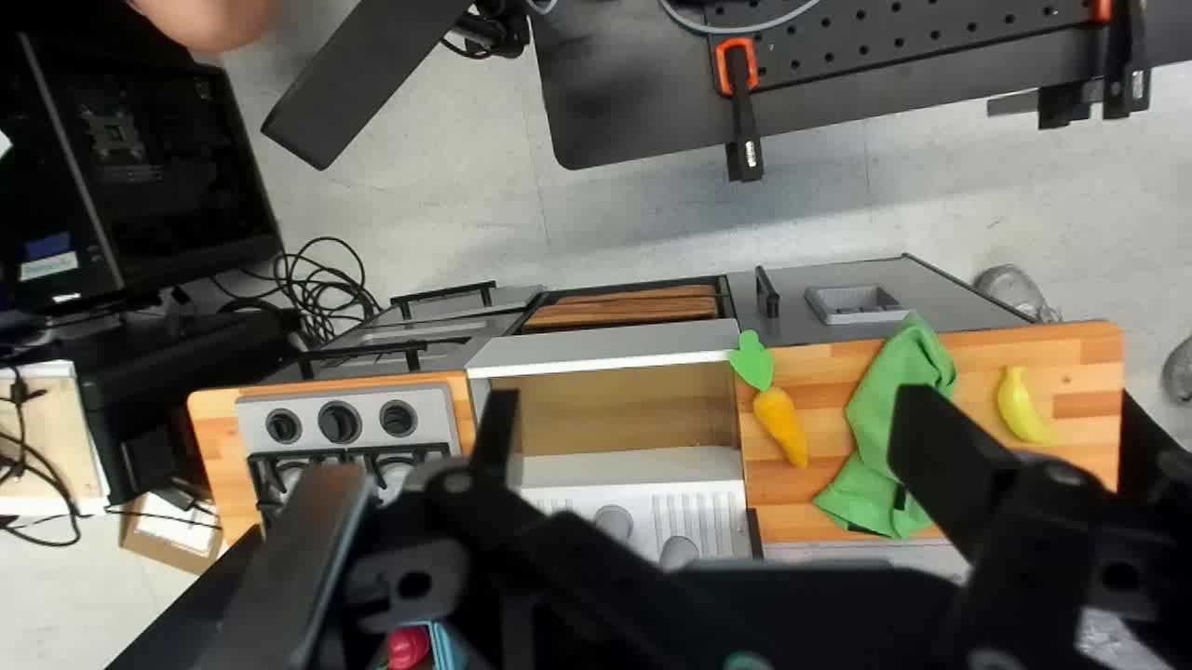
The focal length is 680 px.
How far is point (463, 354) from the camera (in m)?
0.973
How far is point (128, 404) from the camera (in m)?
1.110
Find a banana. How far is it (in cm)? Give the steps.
Pixel: (1028, 424)
Opposite edges: (1004, 375), (1037, 442)
Size in pixels = √((1037 - 1004)² + (442 - 375)²) = 75 px
Physical size ≈ 8.1 cm
Distance from the camera = focal length · physical size / size in pixels = 680 · 8.1 / 75 = 73.4 cm
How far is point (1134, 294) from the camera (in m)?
1.238
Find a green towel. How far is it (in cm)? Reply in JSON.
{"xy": [867, 501], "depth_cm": 80.2}
